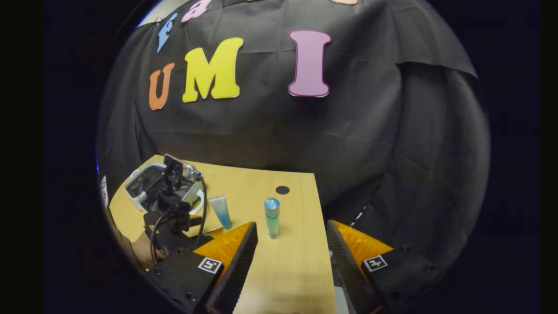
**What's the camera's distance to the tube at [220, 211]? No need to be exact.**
17 inches

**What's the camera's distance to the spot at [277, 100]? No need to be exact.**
27 inches

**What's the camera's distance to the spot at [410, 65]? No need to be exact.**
19 inches

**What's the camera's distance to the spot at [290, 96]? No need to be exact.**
26 inches

